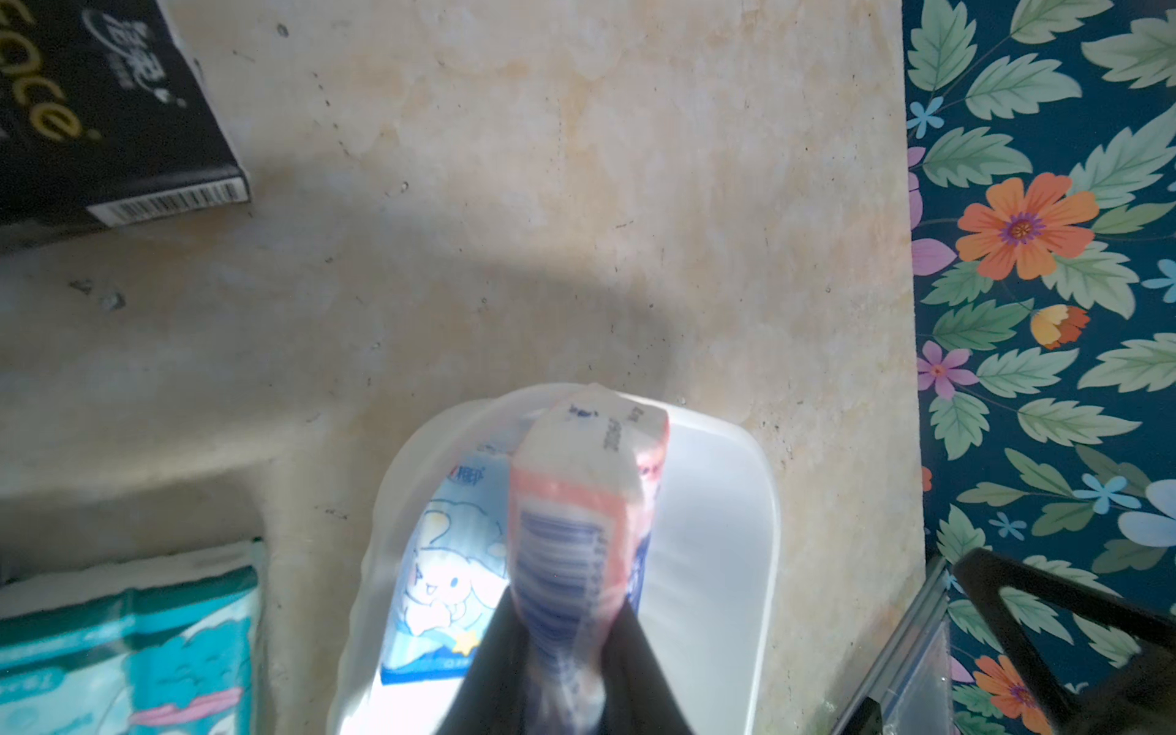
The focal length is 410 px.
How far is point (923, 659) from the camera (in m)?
0.48
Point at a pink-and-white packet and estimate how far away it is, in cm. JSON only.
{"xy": [602, 516], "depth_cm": 6.9}
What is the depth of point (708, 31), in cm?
23.0
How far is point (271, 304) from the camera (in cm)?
12.8
